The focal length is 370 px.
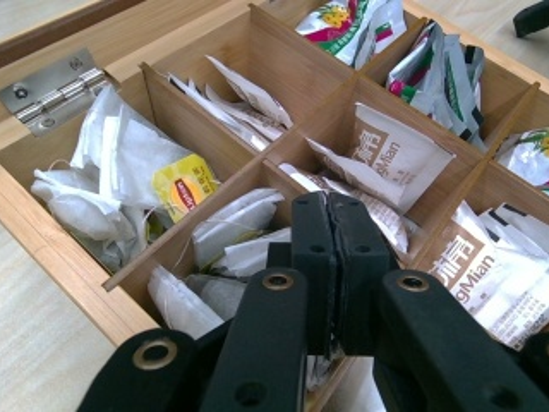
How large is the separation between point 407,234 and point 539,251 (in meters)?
0.06

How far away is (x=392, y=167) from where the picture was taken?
0.595 ft

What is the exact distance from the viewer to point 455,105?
17.0 cm

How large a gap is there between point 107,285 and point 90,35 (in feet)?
0.35

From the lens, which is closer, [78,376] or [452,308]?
[452,308]

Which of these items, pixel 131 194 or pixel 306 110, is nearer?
pixel 131 194

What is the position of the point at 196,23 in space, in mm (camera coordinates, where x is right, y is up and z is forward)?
(-38, 91, 186)

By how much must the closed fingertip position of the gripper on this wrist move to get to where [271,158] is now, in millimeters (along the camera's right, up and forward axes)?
(-16, 27, 40)

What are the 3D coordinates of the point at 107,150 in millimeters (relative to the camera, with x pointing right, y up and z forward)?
(-64, 21, 146)

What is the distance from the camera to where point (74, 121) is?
155 mm

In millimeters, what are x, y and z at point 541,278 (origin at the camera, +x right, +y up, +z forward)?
(116, -32, 155)

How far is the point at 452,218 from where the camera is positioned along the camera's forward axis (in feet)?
0.51

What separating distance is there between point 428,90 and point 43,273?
0.21 m

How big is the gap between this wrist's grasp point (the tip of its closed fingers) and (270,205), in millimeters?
41

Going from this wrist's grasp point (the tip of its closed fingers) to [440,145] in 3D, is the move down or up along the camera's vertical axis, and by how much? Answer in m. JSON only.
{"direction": "up", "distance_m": 0.035}

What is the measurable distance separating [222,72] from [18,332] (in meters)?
0.16

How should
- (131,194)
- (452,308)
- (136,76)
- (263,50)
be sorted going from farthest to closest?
(263,50) → (136,76) → (131,194) → (452,308)

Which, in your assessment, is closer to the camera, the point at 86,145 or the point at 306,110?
the point at 86,145

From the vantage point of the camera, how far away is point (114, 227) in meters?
0.14

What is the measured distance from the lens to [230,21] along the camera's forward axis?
0.627ft

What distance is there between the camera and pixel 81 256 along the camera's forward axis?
0.12 m

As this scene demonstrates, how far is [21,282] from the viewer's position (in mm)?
190

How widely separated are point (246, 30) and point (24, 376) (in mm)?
198

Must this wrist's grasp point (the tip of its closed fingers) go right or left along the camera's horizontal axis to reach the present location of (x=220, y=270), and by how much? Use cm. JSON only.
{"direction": "left", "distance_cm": 3.6}

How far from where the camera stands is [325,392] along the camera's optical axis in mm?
96

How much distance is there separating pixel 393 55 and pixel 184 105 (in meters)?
0.12

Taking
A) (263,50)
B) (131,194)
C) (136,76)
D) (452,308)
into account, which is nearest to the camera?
(452,308)
